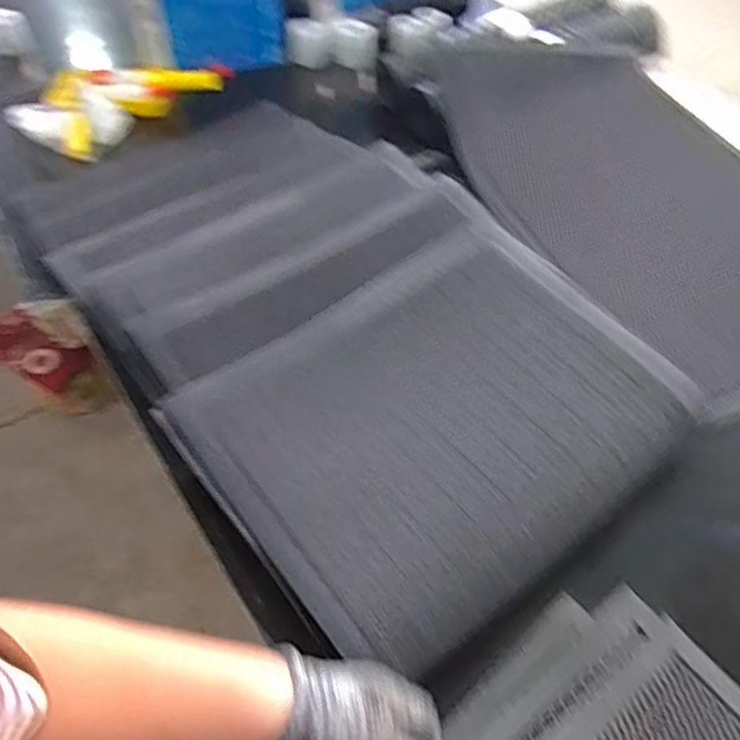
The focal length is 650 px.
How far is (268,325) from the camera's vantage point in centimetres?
75.6

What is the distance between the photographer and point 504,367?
2.373ft

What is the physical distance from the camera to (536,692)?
583 millimetres

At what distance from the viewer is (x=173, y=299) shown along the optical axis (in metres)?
0.770

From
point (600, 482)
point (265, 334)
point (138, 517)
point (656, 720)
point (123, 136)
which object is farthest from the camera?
point (138, 517)

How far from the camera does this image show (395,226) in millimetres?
856

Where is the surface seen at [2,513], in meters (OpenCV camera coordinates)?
(-0.884, 0.344, 1.565)

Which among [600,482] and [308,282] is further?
[308,282]

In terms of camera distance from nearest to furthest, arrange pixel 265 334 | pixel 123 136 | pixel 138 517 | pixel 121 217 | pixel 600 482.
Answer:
pixel 600 482
pixel 265 334
pixel 121 217
pixel 123 136
pixel 138 517

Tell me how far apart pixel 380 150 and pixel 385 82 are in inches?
12.14

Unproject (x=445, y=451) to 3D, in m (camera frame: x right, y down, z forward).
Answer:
(0.078, 0.084, 0.671)

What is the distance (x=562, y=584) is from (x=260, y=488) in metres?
0.311

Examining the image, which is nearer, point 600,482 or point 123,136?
point 600,482

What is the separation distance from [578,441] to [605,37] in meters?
0.833

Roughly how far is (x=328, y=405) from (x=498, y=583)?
249 millimetres

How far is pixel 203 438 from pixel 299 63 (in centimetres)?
85.4

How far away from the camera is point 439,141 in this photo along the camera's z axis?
3.577 ft

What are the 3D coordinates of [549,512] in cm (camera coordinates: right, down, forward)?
(17.5, 13.9, 63.8)

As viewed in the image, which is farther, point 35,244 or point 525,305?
point 35,244

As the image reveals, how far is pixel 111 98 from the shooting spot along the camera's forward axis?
1.114 metres

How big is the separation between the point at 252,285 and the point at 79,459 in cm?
104.5

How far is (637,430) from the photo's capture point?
68.7 centimetres

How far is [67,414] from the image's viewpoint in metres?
1.667
